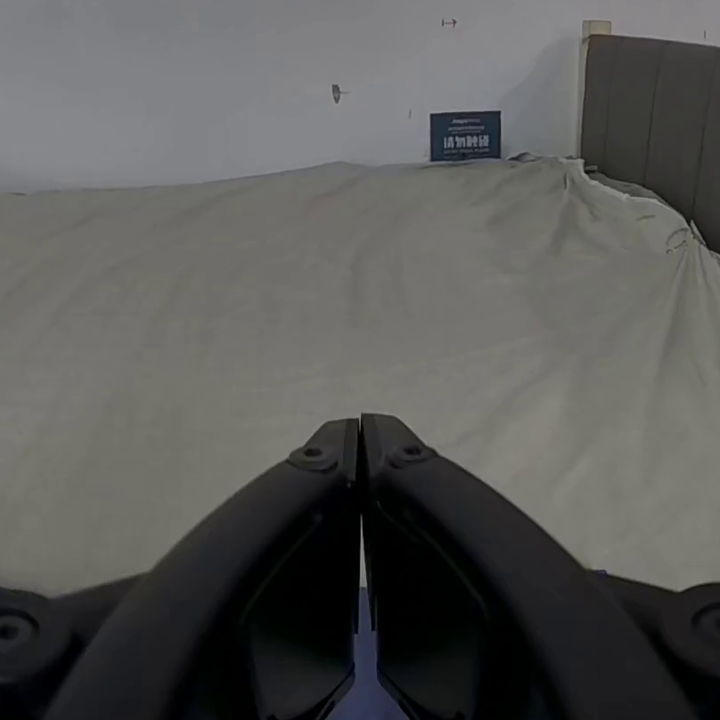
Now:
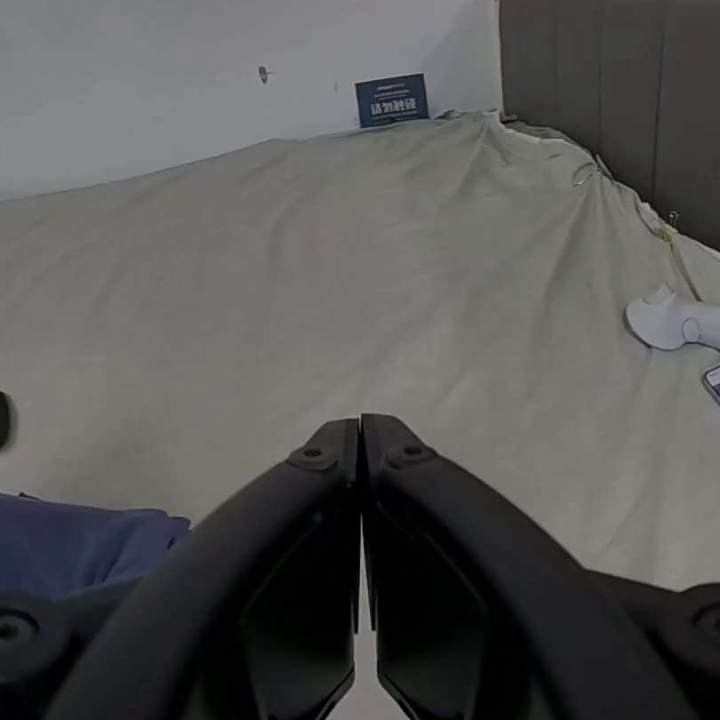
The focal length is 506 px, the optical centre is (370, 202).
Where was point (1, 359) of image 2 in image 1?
[41, 375]
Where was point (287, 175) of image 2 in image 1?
[359, 205]
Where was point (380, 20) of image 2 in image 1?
[463, 51]
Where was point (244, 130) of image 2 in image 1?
[309, 149]
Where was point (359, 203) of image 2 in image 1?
[444, 246]
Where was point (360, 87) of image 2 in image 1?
[435, 118]
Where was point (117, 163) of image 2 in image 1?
[170, 167]
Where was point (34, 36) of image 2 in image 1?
[98, 23]
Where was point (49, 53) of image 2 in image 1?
[112, 44]
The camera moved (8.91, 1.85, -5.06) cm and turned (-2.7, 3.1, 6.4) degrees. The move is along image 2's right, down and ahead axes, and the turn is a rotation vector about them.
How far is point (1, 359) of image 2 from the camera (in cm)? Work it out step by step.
Same point in image 1: (41, 375)
Lens distortion: too large to triangulate
Depth ≈ 50.2 cm
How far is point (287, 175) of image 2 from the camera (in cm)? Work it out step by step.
Same point in image 1: (359, 205)
Lens distortion: small
Without the rotation = (359, 205) rotated by (2.7, -3.1, -6.4) degrees = (331, 184)
Disparity in x = 331 - 287 = 44 px
Pixels from centre = 331 - 370 = -39 px
Depth = (focal length × move right - pixels from centre × move ahead) / disparity = (506 × 8.91 - (-39) × (-5.06)) / 44 = (4508.46 - 197.34) / 44 = 4311.12 / 44 = 98.0 cm
